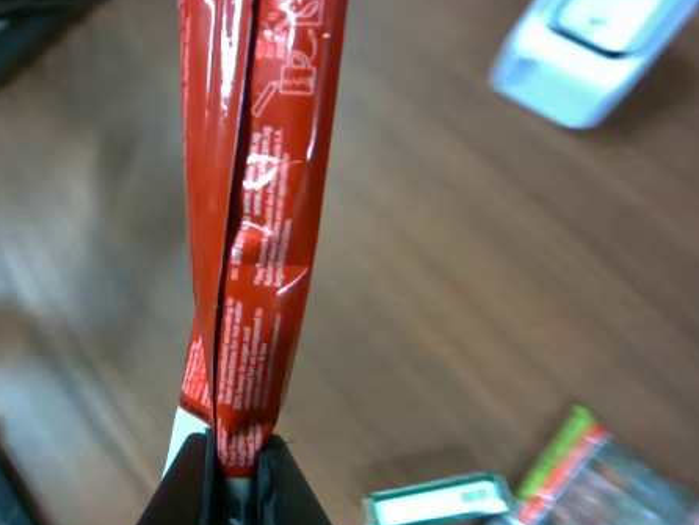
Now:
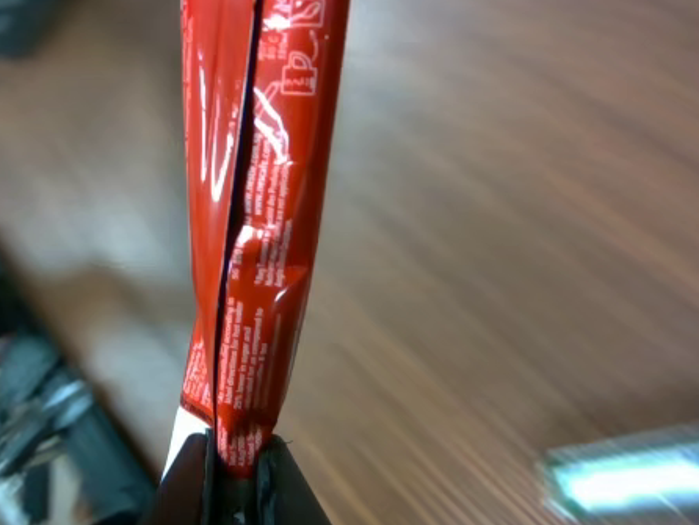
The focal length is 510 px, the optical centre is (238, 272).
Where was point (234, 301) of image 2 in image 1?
moved
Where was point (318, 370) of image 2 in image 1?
hidden
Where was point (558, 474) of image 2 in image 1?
[376, 506]
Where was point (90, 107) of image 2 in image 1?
[20, 160]
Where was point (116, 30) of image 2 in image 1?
[59, 101]
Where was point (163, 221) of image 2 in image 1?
[78, 274]
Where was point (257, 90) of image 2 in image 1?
moved
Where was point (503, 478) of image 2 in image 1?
[338, 511]
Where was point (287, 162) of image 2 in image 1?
moved
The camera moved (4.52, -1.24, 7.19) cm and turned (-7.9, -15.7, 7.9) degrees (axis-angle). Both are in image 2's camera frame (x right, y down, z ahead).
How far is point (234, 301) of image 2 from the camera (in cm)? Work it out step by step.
In image 1: it moved, so can't triangulate
Estimated depth ≈ 8.1 cm
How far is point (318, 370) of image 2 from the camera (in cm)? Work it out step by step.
In image 1: hidden, so can't triangulate
Estimated depth ≈ 37.1 cm
